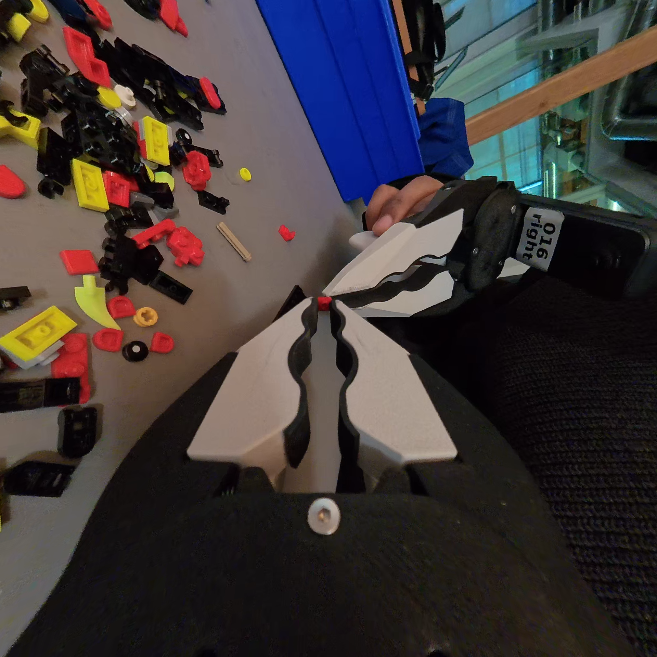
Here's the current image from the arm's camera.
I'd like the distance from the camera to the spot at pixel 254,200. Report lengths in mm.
Its depth is about 191 millimetres.
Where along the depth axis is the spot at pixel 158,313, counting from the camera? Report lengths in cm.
The camera is 11.7 centimetres from the spot at pixel 158,313.
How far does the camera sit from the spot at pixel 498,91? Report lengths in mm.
It's about 4203 millimetres away.
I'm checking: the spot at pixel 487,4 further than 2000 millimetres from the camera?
yes
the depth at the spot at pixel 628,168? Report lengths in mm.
Roughly 2953 millimetres.
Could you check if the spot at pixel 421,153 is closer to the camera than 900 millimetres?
no
